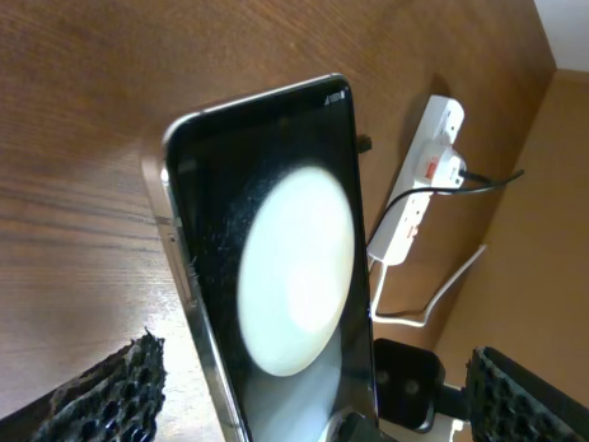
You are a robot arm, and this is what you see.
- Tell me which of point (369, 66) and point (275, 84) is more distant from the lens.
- Point (369, 66)
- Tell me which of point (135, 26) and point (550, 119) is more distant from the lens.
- Point (550, 119)
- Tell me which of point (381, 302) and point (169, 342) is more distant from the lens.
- Point (381, 302)
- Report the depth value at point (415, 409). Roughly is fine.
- 219 mm
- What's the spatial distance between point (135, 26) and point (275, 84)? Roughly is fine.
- 108 mm
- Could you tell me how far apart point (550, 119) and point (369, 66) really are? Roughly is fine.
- 565 mm
